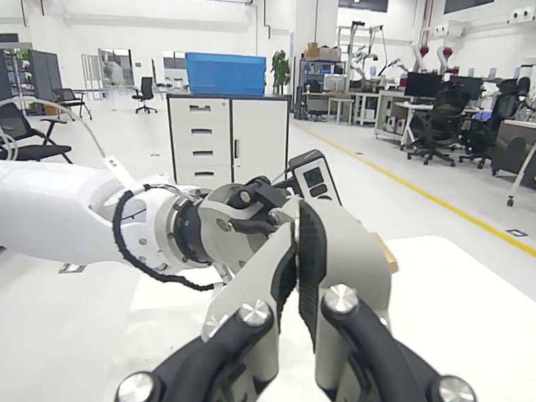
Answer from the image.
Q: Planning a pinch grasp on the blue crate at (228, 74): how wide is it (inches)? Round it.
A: approximately 9 in
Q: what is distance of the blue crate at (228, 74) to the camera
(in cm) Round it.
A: approximately 199 cm
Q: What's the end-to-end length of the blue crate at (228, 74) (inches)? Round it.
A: approximately 18 in
